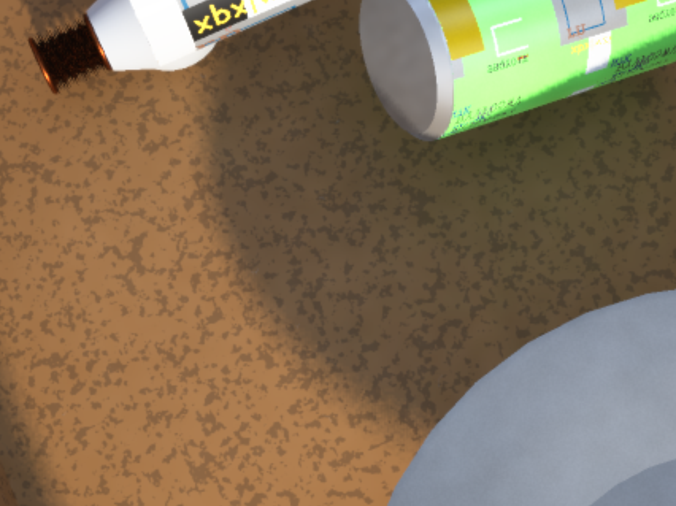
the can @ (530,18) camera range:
63 centimetres
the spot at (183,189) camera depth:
71 centimetres
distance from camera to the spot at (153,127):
72 centimetres
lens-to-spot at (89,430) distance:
68 centimetres
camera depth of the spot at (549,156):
70 centimetres
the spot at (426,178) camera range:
70 centimetres
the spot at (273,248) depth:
70 centimetres
